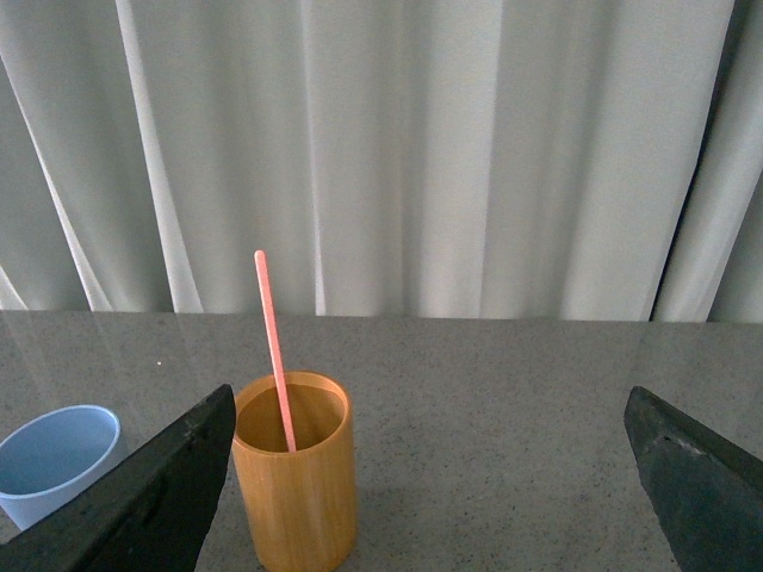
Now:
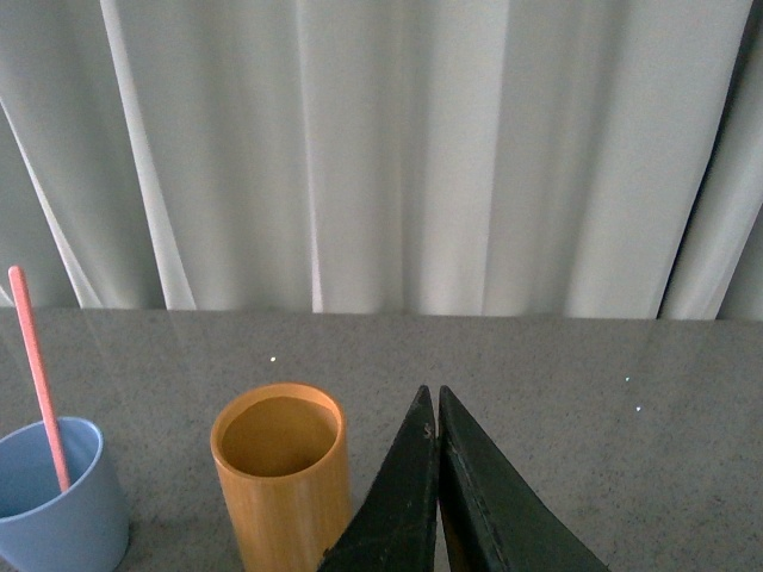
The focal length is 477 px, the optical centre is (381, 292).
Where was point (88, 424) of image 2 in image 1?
[106, 412]
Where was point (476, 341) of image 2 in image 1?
[474, 342]
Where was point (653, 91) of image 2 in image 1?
[640, 102]
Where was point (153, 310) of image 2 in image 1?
[161, 313]
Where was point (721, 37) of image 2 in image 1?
[702, 52]
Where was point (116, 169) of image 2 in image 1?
[128, 177]
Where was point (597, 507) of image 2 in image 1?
[590, 495]
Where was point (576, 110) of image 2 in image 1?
[567, 120]
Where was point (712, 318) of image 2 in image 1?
[702, 320]
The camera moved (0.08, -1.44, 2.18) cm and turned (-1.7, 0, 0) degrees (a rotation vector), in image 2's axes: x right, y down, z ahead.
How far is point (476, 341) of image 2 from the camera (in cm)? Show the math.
In image 1: (474, 342)
Lens distortion: small
With the camera's turn undone = (474, 342) rotated by (1.7, 0, 0) degrees = (474, 328)
Parallax in y = 328 - 341 = -13 px
Pixels from centre = 328 - 292 = 36 px
Depth = (focal length * move down - pixels from centre * move ahead) / parallax = (477 * (-1.44) - 36 * 2.18) / (-13) = (-686.88 - 78.48) / (-13) = -765.36 / (-13) = 58.9 cm
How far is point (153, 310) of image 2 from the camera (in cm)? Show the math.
In image 1: (161, 313)
Lens distortion: small
With the camera's turn undone = (161, 313) rotated by (1.7, 0, 0) degrees = (161, 299)
Parallax in y = 299 - 310 = -11 px
Pixels from centre = 299 - 292 = 7 px
Depth = (focal length * move down - pixels from centre * move ahead) / parallax = (477 * (-1.44) - 7 * 2.18) / (-11) = (-686.88 - 15.26) / (-11) = -702.14 / (-11) = 63.8 cm
